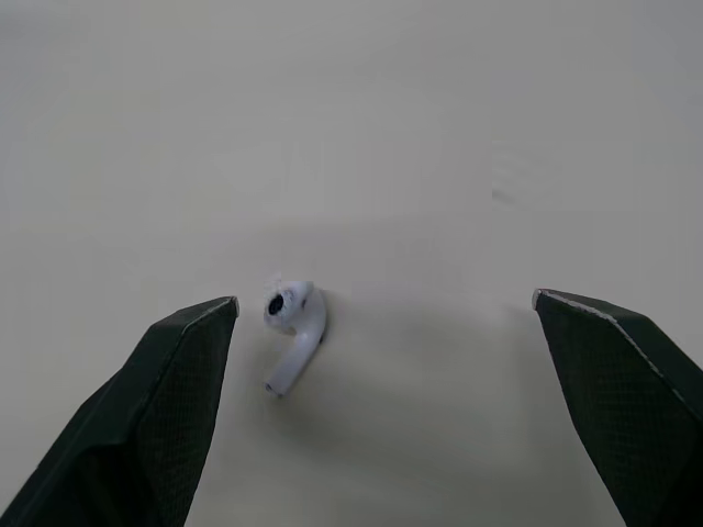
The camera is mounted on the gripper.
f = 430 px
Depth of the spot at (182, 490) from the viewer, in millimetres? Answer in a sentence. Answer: The depth is 69 mm.
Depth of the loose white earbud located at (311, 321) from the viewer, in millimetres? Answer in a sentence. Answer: The depth is 118 mm.
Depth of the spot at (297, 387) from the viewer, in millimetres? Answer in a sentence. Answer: The depth is 116 mm.
